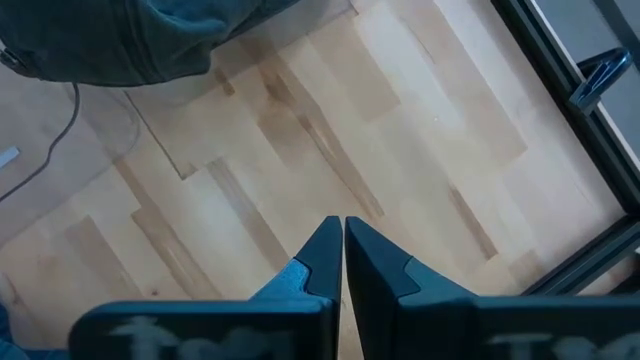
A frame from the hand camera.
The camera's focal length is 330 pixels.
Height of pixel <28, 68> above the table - 4.7 inches
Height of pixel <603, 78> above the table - 1.2 inches
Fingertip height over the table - 8.0 inches
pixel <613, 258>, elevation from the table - 0.8 inches
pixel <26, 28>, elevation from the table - 5.5 inches
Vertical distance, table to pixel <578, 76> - 0.7 inches
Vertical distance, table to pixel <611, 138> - 0.6 inches
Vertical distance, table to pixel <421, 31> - 0.0 inches
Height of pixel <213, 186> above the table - 0.0 inches
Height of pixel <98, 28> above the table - 5.4 inches
